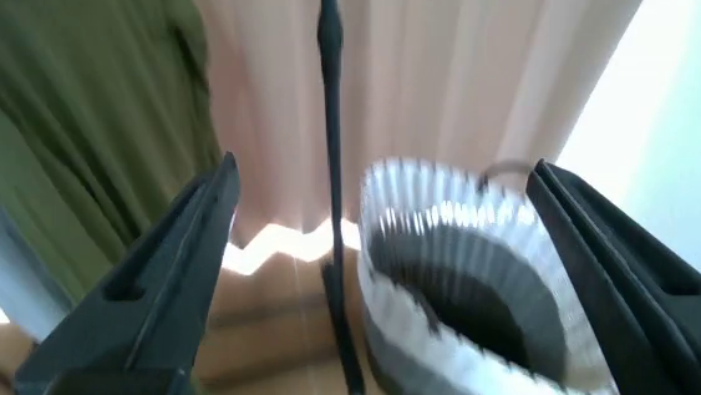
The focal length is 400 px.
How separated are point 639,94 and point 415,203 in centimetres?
57.7

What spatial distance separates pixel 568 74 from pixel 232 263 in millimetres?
1028

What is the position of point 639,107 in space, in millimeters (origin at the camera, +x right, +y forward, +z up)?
(669, 910, 207)

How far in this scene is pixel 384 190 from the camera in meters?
0.905

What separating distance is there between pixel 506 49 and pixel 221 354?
1.000m

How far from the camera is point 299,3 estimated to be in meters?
0.770

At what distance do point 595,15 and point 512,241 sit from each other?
0.562 meters

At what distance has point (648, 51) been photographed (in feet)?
2.848

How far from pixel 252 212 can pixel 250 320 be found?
296 millimetres

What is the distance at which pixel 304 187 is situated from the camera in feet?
3.805

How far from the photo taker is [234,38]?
0.777 meters

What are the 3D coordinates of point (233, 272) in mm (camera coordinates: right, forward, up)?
(-325, 1134, -208)

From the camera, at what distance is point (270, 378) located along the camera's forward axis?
965mm

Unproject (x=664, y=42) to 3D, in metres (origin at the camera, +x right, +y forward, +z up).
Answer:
(0.668, 0.833, 0.329)

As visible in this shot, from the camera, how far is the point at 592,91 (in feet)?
3.420

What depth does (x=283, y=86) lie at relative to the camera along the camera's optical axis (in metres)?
0.899

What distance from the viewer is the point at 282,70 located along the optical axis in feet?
2.853

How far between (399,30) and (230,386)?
89.6 centimetres
